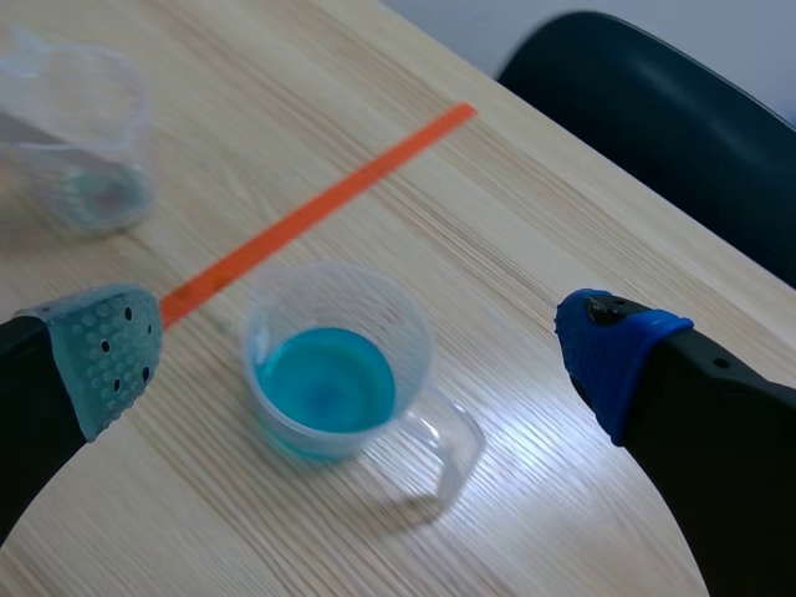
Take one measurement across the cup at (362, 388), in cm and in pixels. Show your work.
Physical size ≈ 10.4 cm
Endpoints: (338, 458), (400, 286)
Apparent size = sqrt((400 - 338)^2 + (458 - 286)^2) = 183 px
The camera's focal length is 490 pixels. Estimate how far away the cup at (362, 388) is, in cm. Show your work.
Distance from the camera = focal length * physical size / apparent size = 490 * 10.4 / 183 = 27.8 cm
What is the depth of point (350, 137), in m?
0.435
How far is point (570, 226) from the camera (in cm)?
44.2
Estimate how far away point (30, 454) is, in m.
0.078
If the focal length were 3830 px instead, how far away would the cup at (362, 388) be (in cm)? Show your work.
Distance from the camera = focal length * physical size / apparent size = 3830 * 10.4 / 183 = 217.7 cm
